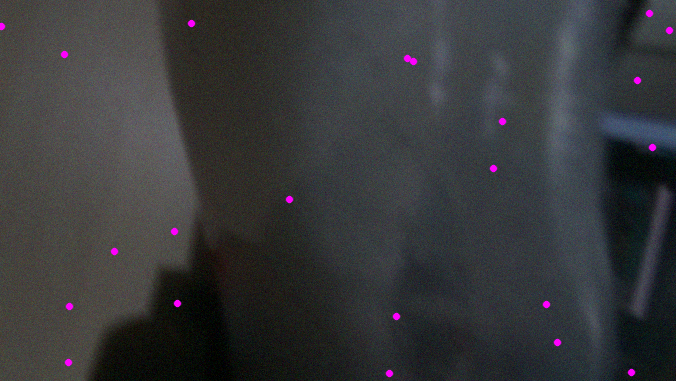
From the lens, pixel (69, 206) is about 0.264m away.
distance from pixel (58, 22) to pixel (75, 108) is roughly 0.037m
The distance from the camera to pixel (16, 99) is 0.219m.
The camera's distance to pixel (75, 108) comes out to 0.251m.
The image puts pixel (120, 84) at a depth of 0.278m.
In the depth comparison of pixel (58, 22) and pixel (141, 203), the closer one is pixel (58, 22).
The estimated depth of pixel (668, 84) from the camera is 3.747m.
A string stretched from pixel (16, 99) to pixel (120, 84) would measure 0.064m.
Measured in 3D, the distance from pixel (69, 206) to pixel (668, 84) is 3.996m.
